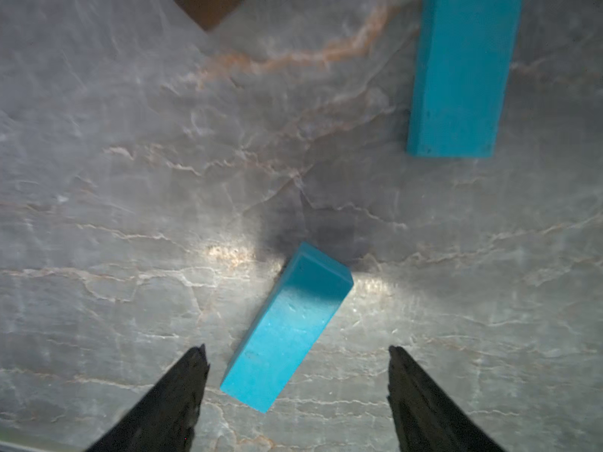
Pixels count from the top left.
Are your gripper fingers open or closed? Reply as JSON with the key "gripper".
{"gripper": "open"}
Which one is closer to the lens, the point at 110,25 or the point at 213,368, in this image?
The point at 110,25.
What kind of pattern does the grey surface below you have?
Marble-like veins
Does the gap between the lens and the point at 477,292 exceed 0.31 m? True or false?
False.
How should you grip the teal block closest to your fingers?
Turn your gripper to line up with the block, then close your fingers on its two long sides.
am i right that the loose bar at 285,313 is further from camera than the point at 378,430
True or false?
False.
